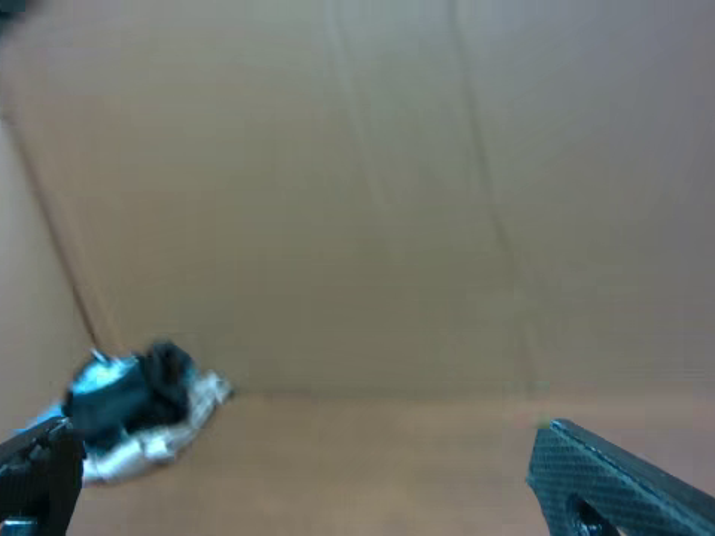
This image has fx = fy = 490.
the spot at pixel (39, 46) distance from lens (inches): 32.8
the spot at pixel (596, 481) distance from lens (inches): 3.1
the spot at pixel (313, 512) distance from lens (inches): 19.5
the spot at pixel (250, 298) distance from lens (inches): 31.1
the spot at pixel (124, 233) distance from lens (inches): 34.4
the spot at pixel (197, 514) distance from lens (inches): 20.9
